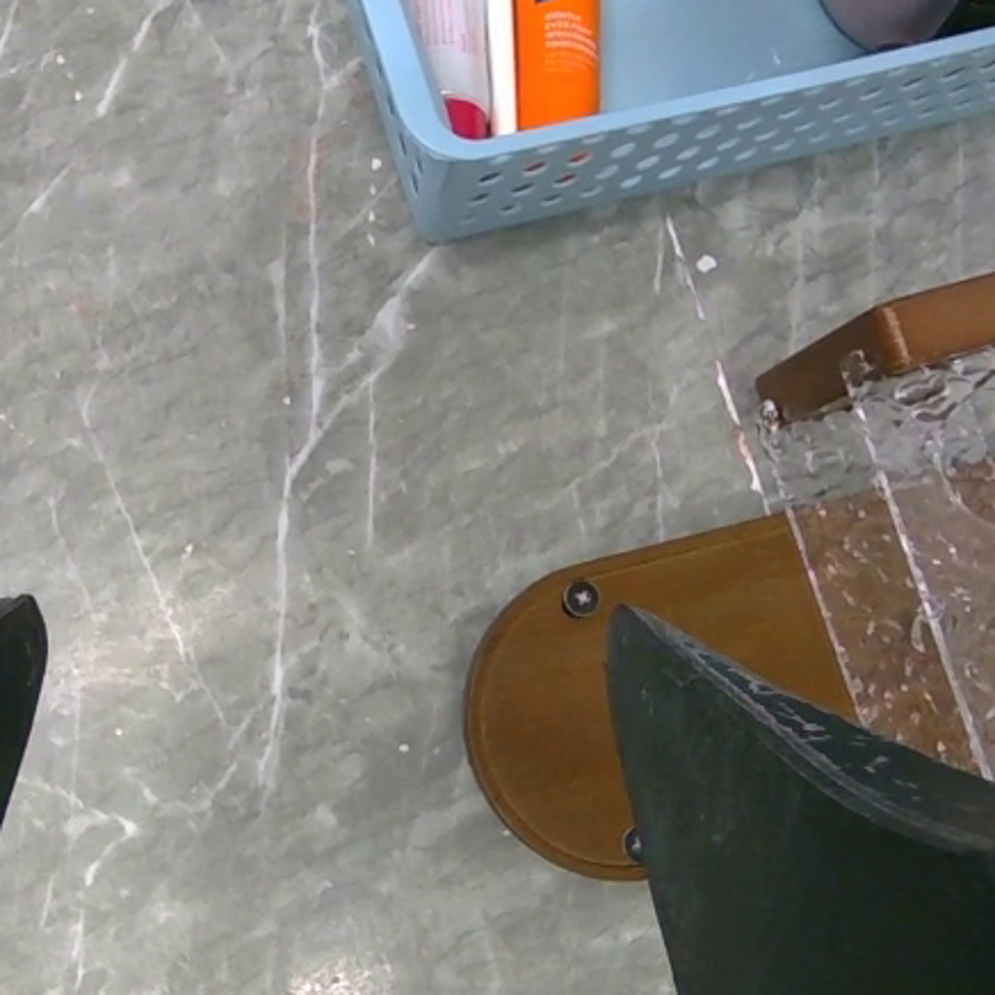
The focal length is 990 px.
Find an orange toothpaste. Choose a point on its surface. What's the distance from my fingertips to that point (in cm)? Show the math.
Where the fingertips would meet: pixel (319, 626), depth ≈ 14.9 cm
Orange toothpaste: pixel (560, 92), depth ≈ 34.0 cm
Forward = object depth - fingertip depth = 34.0 - 14.9 = 19.1 cm
Right of the fingertips ≈ 7.5 cm
Down from the fingertips ≈ -16.2 cm
Total distance = sqrt(forward^2 + right^2 + down^2) = sqrt(19.1^2 + 7.5^2 + (-16.2)^2) = 26.1 cm
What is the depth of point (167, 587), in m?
0.34
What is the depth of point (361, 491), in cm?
34.5
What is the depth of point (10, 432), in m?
0.34
